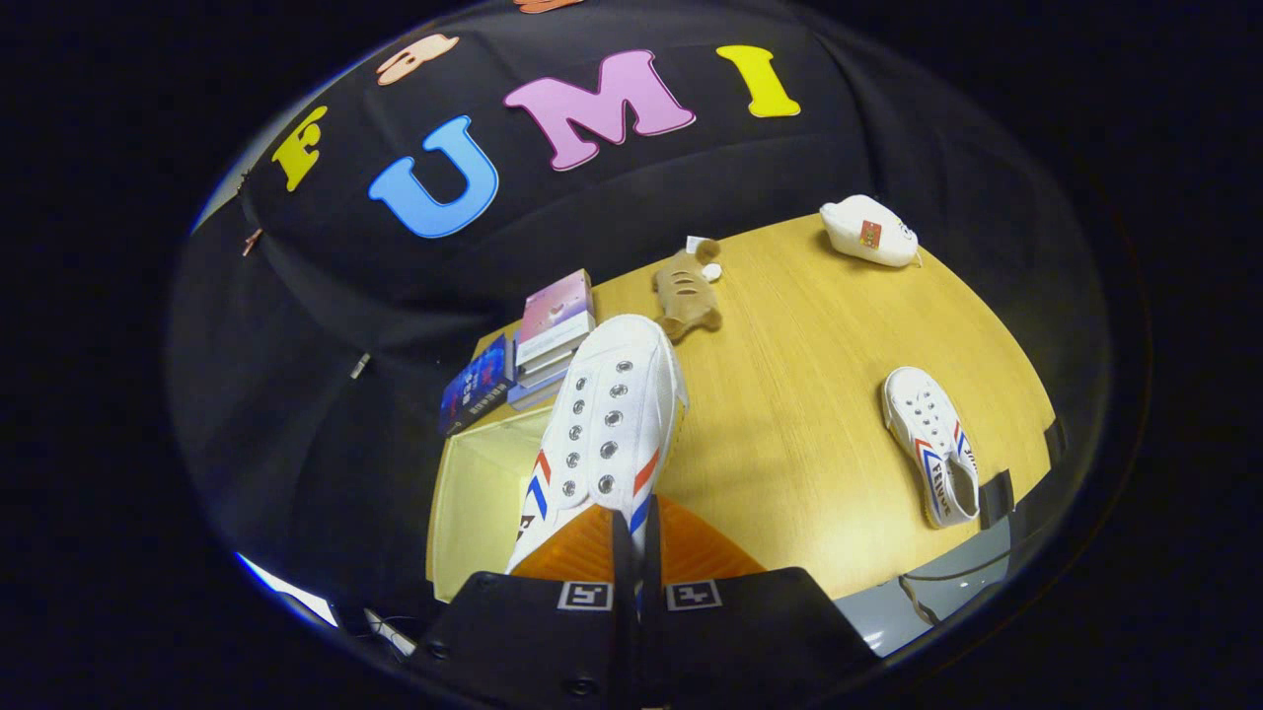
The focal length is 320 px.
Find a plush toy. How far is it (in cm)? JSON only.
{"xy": [686, 294], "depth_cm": 53.8}
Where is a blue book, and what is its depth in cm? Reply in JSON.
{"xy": [476, 392], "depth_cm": 61.3}
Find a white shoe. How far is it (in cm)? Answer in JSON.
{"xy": [603, 479], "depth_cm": 13.7}
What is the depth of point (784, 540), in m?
0.287
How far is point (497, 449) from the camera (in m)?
0.392
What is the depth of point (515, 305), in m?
0.858
